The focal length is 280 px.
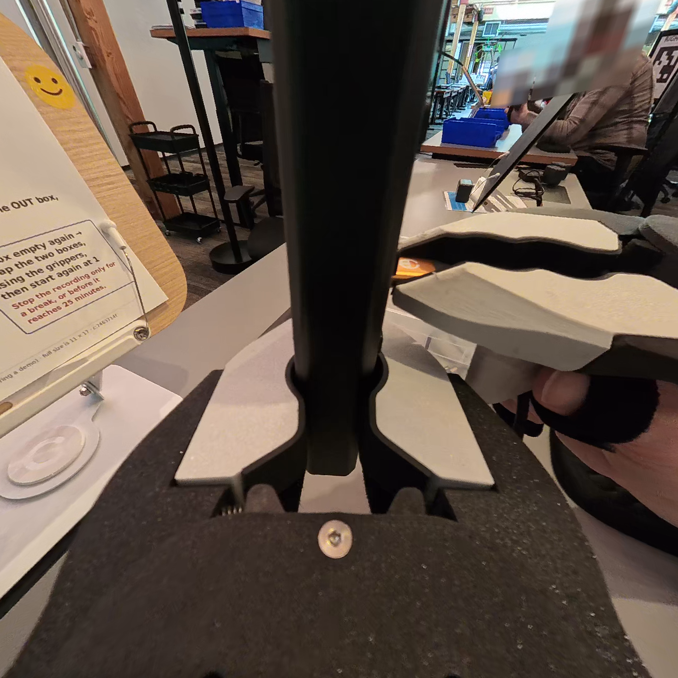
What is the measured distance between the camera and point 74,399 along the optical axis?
1.124 feet

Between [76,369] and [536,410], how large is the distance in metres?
0.28

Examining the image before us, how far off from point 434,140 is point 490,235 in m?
2.03

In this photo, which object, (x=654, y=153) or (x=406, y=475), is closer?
(x=406, y=475)

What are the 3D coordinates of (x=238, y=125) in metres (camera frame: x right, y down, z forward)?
(-0.826, -1.758, 2.346)

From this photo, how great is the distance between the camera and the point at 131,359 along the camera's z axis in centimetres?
40.3

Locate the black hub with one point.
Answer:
(348, 183)

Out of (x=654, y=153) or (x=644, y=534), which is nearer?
(x=644, y=534)

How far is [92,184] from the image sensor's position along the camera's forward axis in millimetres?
224

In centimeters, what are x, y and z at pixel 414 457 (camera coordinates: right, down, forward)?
(1.8, 2.8, 6.7)

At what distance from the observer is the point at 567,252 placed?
0.10 m

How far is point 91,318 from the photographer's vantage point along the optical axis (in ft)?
0.73

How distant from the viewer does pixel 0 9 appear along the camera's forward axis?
225.8cm

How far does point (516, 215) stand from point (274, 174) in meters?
1.55

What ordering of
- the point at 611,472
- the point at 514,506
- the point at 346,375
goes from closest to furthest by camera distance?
1. the point at 514,506
2. the point at 346,375
3. the point at 611,472

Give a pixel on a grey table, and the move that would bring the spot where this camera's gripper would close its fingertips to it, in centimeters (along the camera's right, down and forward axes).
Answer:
(227, 322), offset (-18.3, -1.8, 32.5)

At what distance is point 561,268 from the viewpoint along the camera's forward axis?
0.351 feet

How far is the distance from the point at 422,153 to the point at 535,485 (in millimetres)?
2043

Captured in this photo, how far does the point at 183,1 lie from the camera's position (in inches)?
153.69

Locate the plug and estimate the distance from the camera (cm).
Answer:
(415, 265), 9.4 cm
